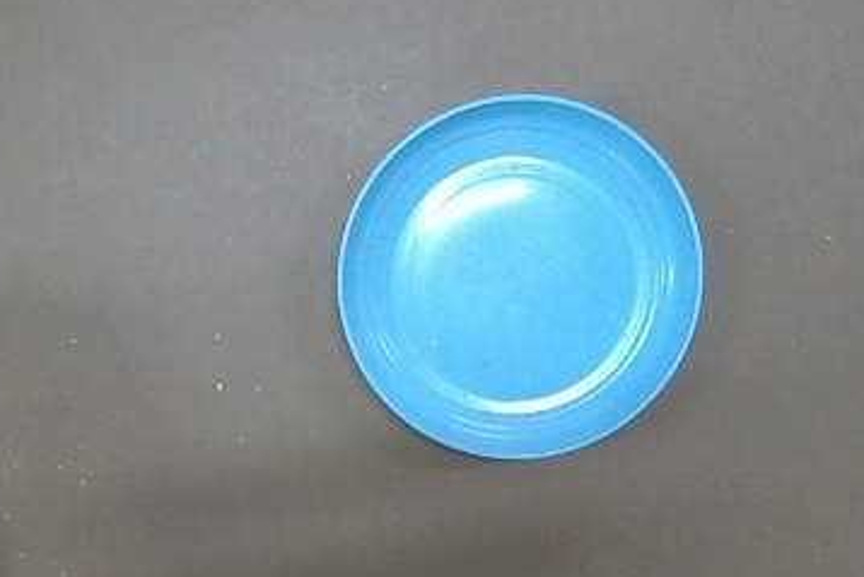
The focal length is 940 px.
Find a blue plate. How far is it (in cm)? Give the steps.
Pixel: (520, 249)
Edge pixels: (339, 276), (701, 276)
Apparent span = 701 − 339 = 362 px
Real span ≈ 19.8 cm
Depth = focal length × real span ÷ apparent span = 940 × 19.8 ÷ 362 = 51.4 cm
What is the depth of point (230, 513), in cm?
56.1
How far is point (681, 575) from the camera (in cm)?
55.0
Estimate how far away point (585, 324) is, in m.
0.528
